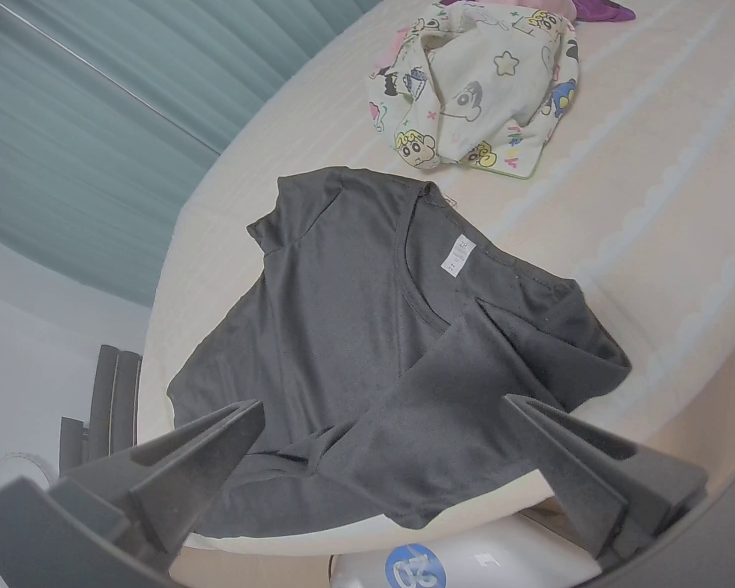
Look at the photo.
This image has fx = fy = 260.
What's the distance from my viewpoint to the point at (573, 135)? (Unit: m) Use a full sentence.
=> The distance from the camera to the point at (573, 135) is 0.168 meters.
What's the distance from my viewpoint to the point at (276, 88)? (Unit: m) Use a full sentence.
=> The distance from the camera to the point at (276, 88) is 1.145 meters.
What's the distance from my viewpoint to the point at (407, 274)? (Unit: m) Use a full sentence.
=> The distance from the camera to the point at (407, 274) is 0.220 meters.
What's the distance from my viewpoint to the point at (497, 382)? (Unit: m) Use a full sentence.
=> The distance from the camera to the point at (497, 382) is 0.146 meters.
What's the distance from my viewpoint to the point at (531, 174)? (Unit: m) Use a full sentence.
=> The distance from the camera to the point at (531, 174) is 0.186 meters.
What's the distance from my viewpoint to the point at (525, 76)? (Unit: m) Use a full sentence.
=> The distance from the camera to the point at (525, 76) is 0.147 meters.
